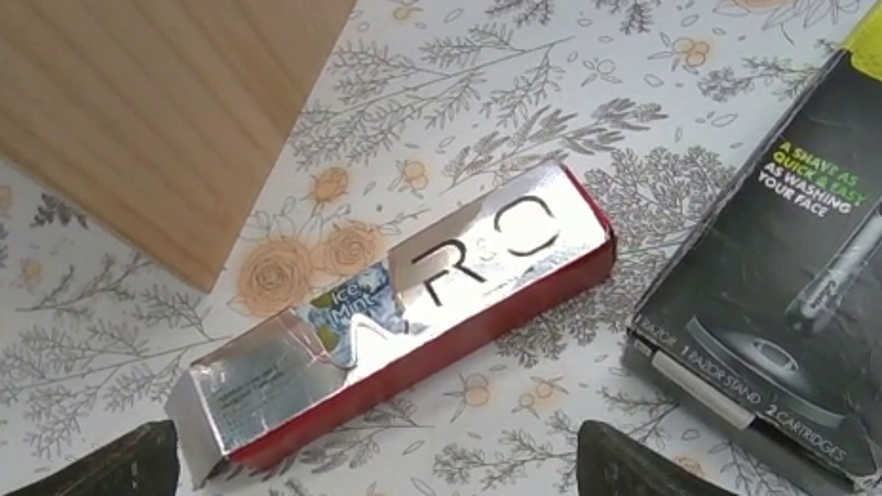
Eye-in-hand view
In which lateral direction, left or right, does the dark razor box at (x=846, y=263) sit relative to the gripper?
Right

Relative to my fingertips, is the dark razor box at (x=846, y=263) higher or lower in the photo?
Higher

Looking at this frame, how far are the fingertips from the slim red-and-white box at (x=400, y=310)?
Roughly 0.170m

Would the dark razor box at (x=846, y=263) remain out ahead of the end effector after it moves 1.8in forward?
Yep

